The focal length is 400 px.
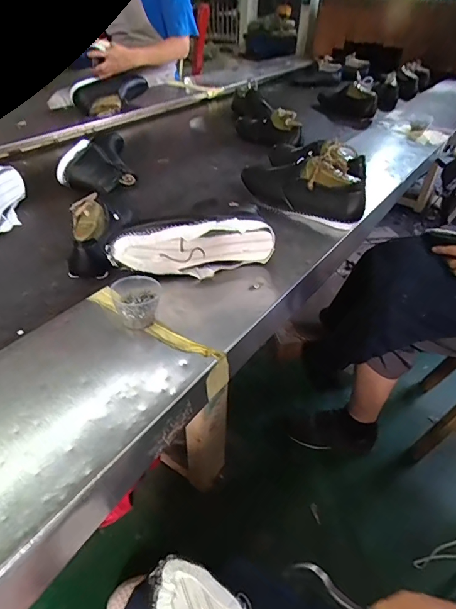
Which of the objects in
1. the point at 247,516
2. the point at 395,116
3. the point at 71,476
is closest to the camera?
the point at 71,476

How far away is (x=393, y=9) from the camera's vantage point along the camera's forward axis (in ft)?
6.807

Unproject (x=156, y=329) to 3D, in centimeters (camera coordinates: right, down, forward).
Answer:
(-9.5, 3.3, 53.1)

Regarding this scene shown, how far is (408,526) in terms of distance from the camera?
3.427ft

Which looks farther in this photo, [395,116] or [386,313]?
[395,116]

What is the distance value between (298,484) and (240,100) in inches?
51.79

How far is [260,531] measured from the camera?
1.009 metres

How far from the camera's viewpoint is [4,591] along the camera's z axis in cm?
31.8

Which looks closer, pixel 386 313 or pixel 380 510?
pixel 386 313

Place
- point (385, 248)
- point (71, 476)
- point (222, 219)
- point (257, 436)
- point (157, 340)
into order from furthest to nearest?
point (257, 436)
point (385, 248)
point (222, 219)
point (157, 340)
point (71, 476)

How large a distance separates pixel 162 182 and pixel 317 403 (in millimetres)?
815

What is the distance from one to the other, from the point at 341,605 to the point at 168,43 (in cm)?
190.9

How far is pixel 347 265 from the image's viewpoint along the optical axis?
1718mm

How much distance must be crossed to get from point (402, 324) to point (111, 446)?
67.4 cm

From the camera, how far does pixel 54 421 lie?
1.381ft

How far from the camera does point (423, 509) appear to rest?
42.35 inches

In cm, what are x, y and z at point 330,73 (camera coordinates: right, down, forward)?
(48.2, -109.0, 189.5)

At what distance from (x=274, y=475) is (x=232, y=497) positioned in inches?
5.16

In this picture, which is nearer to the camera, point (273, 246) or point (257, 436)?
point (273, 246)

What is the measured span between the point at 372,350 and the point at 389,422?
0.436 meters

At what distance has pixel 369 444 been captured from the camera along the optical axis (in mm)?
1172

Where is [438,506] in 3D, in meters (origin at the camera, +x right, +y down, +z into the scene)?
(0.575, 0.550, 1.096)

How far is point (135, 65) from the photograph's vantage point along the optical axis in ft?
5.396
